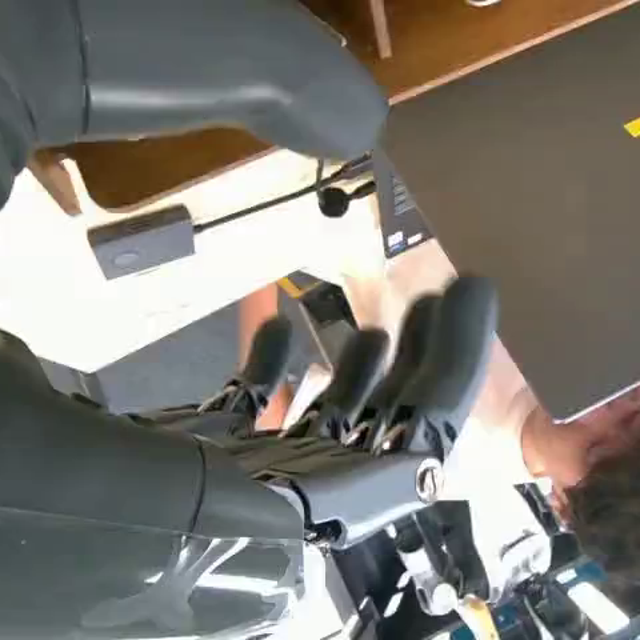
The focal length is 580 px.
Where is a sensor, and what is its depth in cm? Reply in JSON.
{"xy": [139, 239], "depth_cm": 39.7}
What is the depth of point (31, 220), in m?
0.348
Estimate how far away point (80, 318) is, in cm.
48.2
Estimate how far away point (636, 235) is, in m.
0.344
